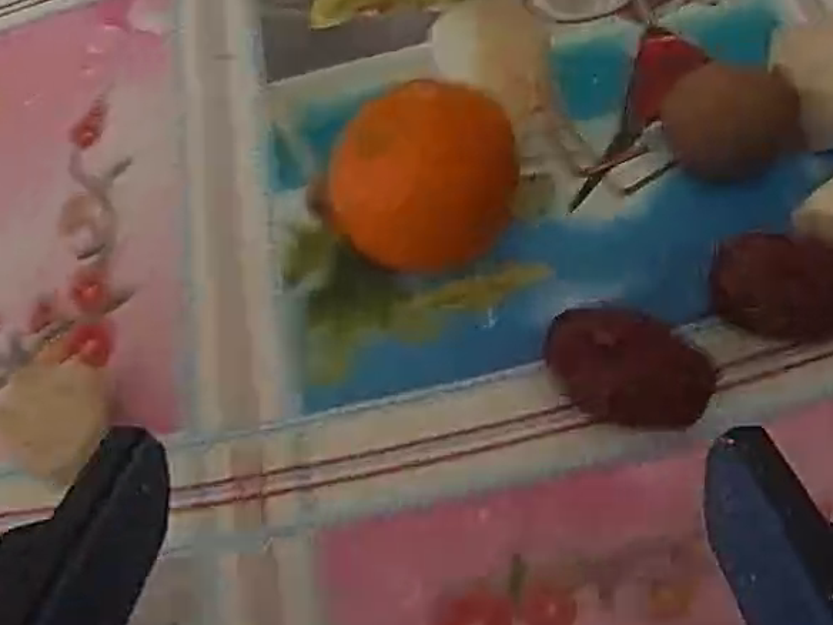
What's the grasp width for the dark fruit at <612, 360>? -> 18 millimeters.
Along its longest axis, how long is the dark fruit at <612, 360>? -> 29 millimeters.
Compute the depth of the dark fruit at <612, 360> in camera coordinates. -> 137 millimeters.
